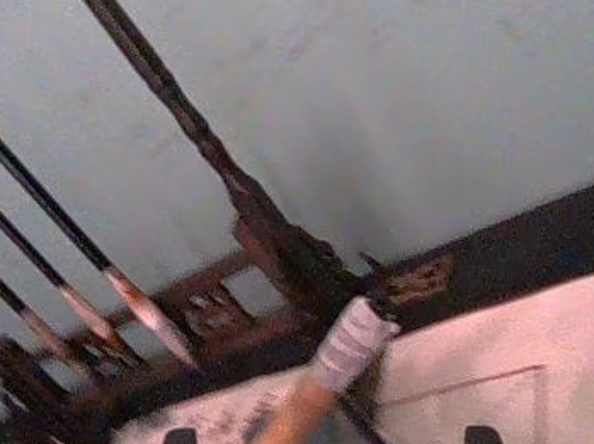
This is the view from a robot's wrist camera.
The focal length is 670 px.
Depth check: which is nearer the camera, the brush near x=297, y=415 or pixel x=222, y=370? Return JSON.
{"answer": "brush near x=297, y=415"}
Does pixel x=184, y=102 lie farther from the camera than pixel x=543, y=138? Return JSON.
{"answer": false}
Give the depth of pixel x=130, y=307 relative to the camera. In inches, please. Roughly is fine. Return JSON.
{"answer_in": 16}
From where this photo was taken, how far away is pixel x=171, y=182 in inches? Roughly is fine. Return JSON.
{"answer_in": 20}
How far is the brush near x=297, y=415 to pixel x=222, y=370 in inches? Roughly is fine. Return JSON.
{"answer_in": 11}
